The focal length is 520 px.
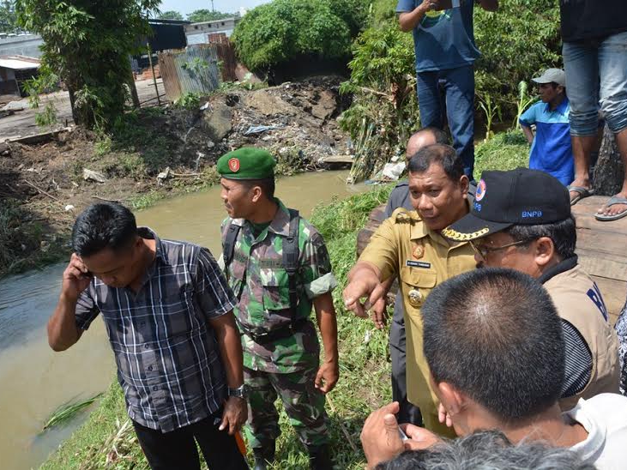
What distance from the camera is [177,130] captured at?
15.1m

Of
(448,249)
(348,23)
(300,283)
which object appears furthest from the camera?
(348,23)

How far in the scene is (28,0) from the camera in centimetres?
1220

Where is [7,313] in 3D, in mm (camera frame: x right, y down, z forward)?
(-4583, 1175, 7897)

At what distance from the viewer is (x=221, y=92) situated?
17534mm

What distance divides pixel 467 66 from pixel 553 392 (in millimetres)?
3419

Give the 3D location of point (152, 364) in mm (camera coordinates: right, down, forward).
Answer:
(-722, 582, 2356)

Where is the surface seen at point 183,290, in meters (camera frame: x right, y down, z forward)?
(-0.58, 0.25, 2.34)

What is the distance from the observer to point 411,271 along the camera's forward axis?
7.87 feet

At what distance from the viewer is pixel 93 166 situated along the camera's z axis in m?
13.3

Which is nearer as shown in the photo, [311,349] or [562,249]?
[562,249]

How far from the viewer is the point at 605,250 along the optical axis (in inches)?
109

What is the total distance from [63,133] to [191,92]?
5243 millimetres

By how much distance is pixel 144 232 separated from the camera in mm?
2407

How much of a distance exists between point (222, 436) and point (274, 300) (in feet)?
2.35

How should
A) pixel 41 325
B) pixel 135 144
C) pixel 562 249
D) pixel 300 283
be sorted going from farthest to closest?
pixel 135 144 → pixel 41 325 → pixel 300 283 → pixel 562 249

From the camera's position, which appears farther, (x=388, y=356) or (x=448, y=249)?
(x=388, y=356)

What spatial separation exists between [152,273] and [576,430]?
5.73ft

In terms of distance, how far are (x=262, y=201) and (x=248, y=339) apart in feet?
2.59

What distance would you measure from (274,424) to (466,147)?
2.59 meters

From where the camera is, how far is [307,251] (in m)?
2.75

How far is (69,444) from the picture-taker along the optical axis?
14.5ft
